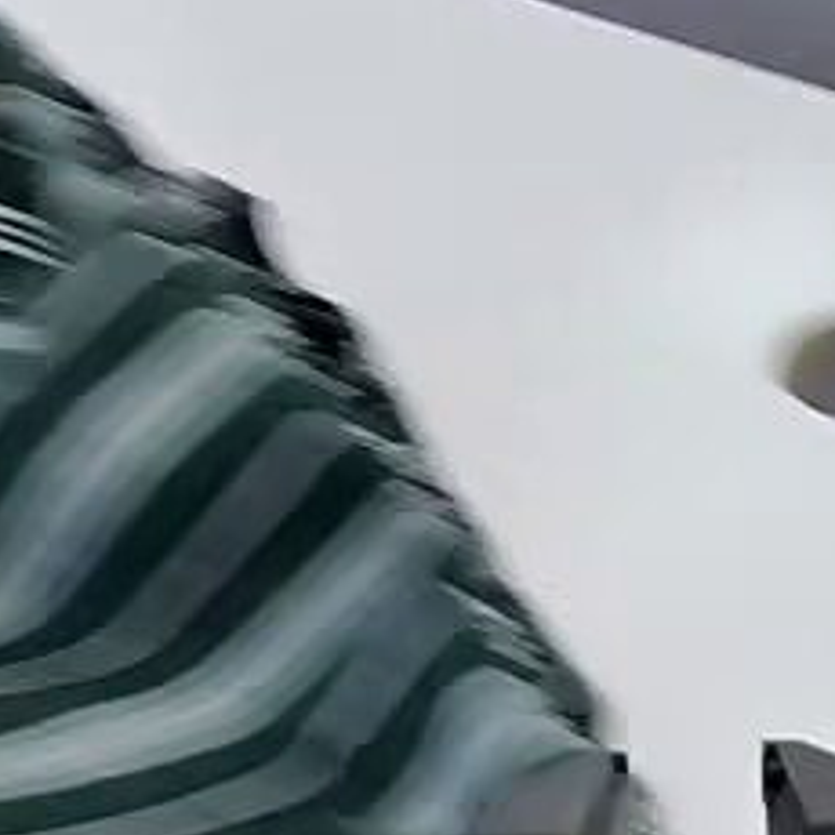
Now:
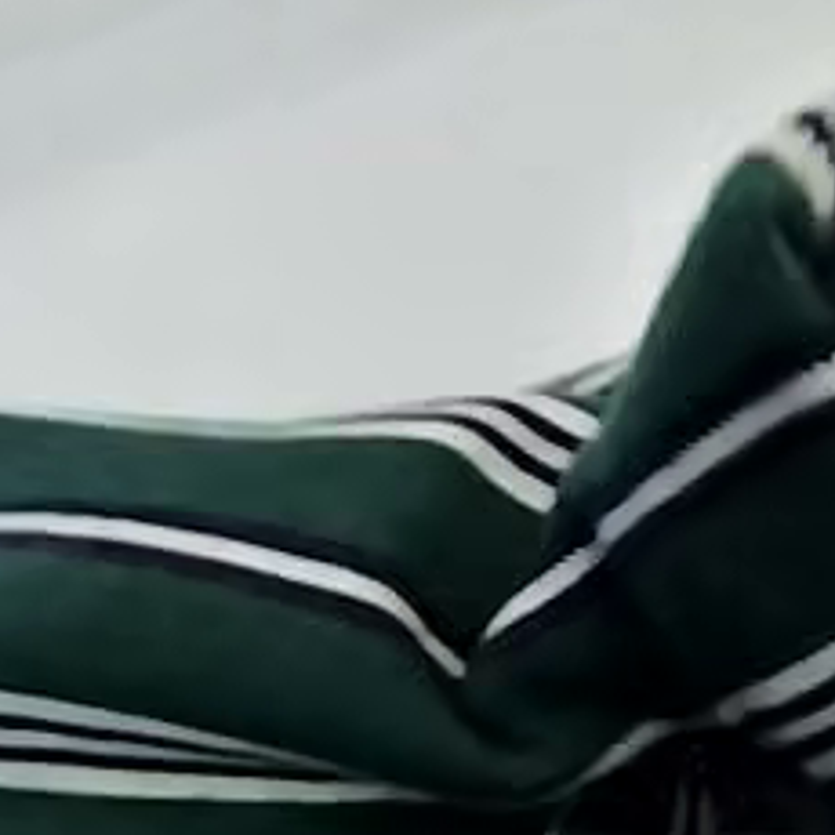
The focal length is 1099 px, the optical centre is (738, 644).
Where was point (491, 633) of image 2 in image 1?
moved
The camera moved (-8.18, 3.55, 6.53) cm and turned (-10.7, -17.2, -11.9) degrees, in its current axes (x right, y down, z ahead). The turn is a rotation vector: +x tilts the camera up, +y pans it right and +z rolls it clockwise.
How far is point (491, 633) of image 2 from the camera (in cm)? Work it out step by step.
Match in image 1: it moved, so can't triangulate
Estimated depth ≈ 9.4 cm
